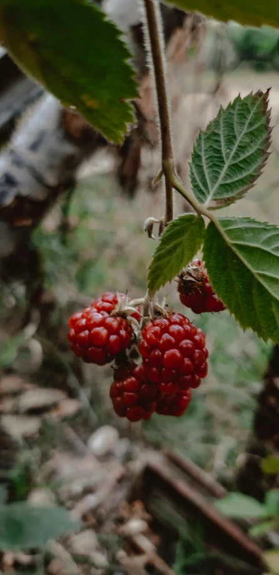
Q: How long is the green leaf underside at (231, 151)? (Unit: centimetres)
A: I'd say 3.1 centimetres.
Q: Give me the width of the unripe blackberry at (173, 354), please. (Unit: centimetres)
A: The unripe blackberry at (173, 354): about 1.9 centimetres.
Q: How wide is the green leaf underside at (231, 151), for grasping purposes? (Unit: centimetres)
A: Close to 1.8 centimetres.
Q: Before I do anything, I need to know how wide the cluster of red berries at (156, 350) is. (Unit: centimetres)
A: It measures about 3.7 centimetres.
